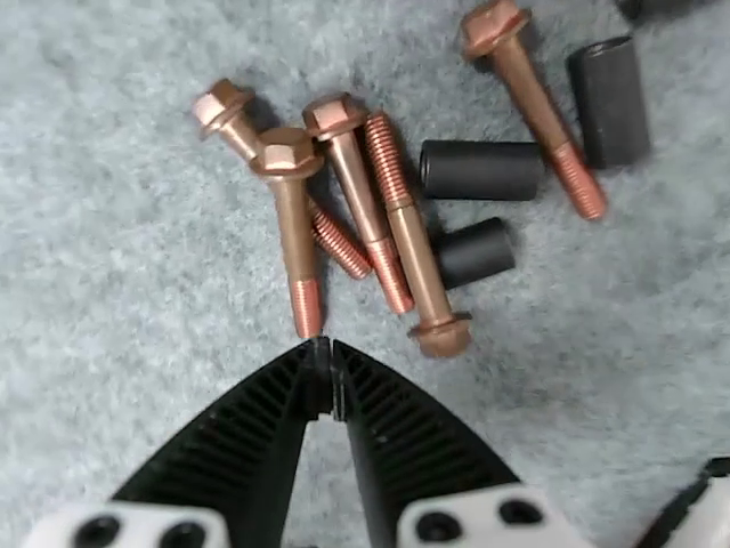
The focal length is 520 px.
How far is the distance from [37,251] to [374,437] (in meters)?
0.143

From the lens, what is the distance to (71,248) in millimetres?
176

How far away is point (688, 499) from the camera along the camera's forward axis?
0.214 metres

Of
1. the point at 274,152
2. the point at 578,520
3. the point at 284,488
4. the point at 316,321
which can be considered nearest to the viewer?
the point at 284,488

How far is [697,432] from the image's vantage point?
205 mm

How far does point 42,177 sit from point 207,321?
0.070 m

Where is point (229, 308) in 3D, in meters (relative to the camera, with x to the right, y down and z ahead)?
(-0.044, 0.014, 0.185)

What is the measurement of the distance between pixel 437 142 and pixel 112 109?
0.099m

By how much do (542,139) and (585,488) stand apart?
0.481ft

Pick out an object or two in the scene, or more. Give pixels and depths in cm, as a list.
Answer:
- lone bolt (530, 107): 15.1 cm

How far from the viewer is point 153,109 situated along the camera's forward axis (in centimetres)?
15.9

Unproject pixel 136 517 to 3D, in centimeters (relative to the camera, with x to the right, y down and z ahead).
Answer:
(-3.0, 3.5, 7.3)

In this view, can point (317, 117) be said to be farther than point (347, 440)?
No

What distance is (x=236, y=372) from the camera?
0.194 metres

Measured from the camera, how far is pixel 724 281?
182 millimetres

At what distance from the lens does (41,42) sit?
0.151 meters

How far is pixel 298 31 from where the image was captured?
0.495 feet

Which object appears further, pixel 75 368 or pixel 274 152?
pixel 75 368
